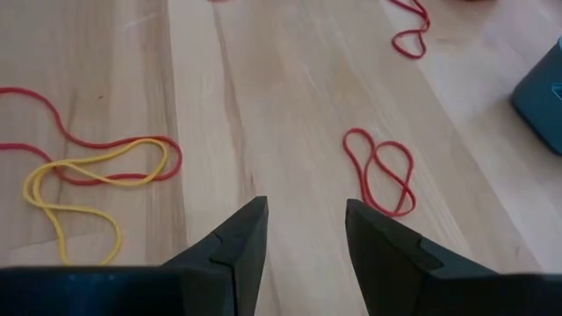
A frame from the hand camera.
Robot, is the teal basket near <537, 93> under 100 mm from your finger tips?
no
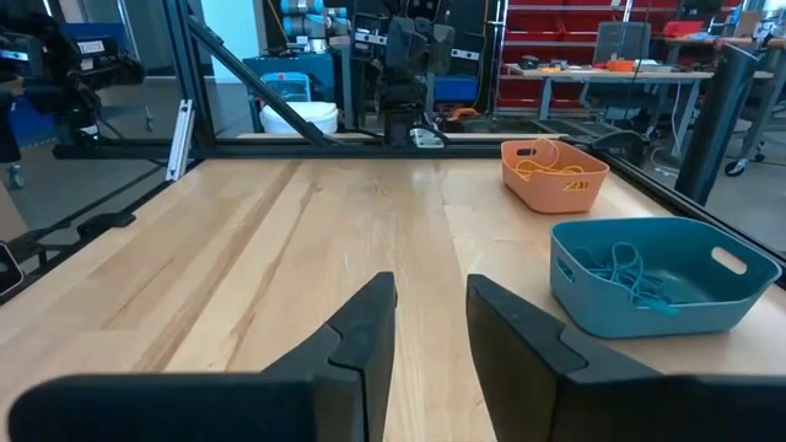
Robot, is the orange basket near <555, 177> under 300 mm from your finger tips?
no
